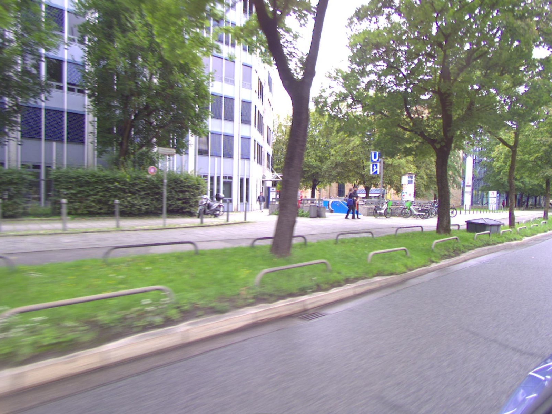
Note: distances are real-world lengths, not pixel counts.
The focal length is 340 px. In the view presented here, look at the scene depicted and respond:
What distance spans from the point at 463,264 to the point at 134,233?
29.9 ft

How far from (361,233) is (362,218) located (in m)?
6.68

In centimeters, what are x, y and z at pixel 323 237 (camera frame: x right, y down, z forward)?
(145, 91, 1051)

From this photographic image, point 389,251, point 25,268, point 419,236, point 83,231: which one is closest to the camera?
point 25,268

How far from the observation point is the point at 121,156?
1800cm

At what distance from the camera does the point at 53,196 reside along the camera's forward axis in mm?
14435

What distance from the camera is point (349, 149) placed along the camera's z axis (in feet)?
134

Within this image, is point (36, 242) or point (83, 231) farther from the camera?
point (83, 231)

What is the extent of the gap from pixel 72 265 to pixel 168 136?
16648 mm

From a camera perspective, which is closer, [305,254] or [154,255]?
[154,255]

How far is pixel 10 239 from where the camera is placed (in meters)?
8.26

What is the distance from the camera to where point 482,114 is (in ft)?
38.4

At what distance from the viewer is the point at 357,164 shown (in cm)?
4014

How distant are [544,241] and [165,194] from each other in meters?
16.7

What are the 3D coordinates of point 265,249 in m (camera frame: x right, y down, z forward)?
(-0.23, 0.91, 7.68)

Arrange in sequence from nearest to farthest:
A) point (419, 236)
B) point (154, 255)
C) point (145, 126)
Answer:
point (154, 255), point (419, 236), point (145, 126)

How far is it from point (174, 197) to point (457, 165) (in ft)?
171

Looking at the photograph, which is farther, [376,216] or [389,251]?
[376,216]

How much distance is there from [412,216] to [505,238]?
387 inches

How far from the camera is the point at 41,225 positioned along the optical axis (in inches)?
440

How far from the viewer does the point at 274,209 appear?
2336cm

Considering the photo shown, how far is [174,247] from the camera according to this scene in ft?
26.7

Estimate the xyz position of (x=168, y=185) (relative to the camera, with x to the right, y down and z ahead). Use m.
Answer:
(-5.37, -1.06, 16.84)
